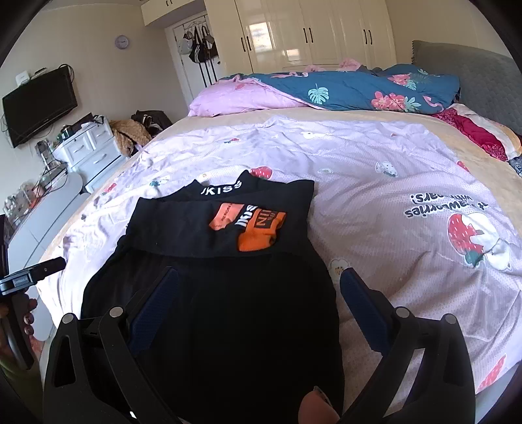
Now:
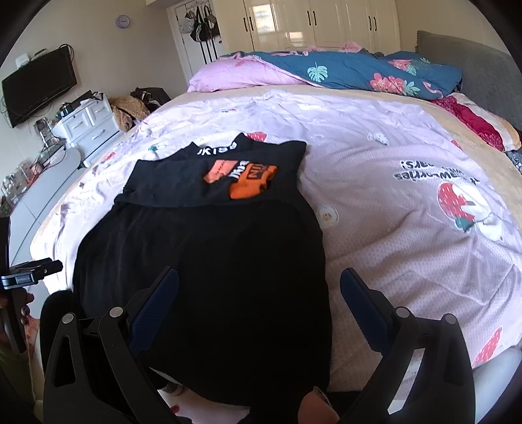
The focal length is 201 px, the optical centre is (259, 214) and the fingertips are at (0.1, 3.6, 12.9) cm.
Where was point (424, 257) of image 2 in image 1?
[434, 307]
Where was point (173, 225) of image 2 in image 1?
[181, 277]
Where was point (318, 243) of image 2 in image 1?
[331, 301]
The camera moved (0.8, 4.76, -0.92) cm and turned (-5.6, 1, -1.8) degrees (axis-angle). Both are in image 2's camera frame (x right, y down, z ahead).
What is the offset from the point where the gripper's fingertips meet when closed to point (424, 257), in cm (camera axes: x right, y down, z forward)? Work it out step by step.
Match in image 1: (434, 307)
Lens distortion: too large to triangulate
Depth by eye ≈ 16.3 cm
Right of the camera ≈ 18.3 cm
Down from the camera ≈ 4.9 cm
Offset = (right, down, depth) − fingertips = (18.3, 4.9, 16.3) − (0.1, 3.6, 12.9) = (18.2, 1.3, 3.4) cm
Between the fingers? no
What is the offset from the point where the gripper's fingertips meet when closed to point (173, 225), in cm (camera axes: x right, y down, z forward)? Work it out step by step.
Match in image 1: (181, 277)
Lens distortion: too large to triangulate
Depth by eye ≈ 28.2 cm
Right of the camera ≈ -12.9 cm
Down from the camera ≈ 1.7 cm
Offset = (right, down, depth) − fingertips = (-12.9, 1.7, 28.2) − (0.1, 3.6, 12.9) = (-13.0, -1.9, 15.3) cm
Between the fingers? no
